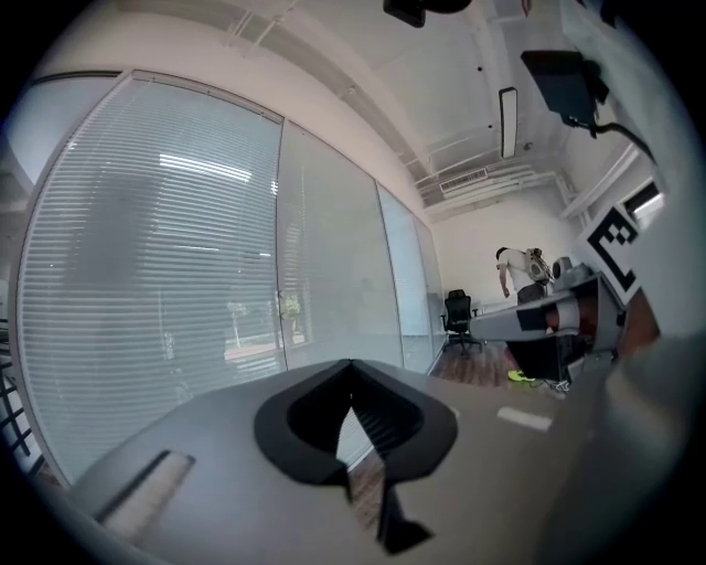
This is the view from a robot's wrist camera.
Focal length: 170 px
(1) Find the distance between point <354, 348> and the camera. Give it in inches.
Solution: 33.4 in
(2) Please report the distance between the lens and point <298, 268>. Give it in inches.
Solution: 26.8 in
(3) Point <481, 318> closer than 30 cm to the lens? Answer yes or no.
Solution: yes
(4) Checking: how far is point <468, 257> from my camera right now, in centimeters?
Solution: 249.2 cm
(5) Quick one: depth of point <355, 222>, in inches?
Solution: 41.1 in
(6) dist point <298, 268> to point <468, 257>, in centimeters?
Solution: 288.4 cm
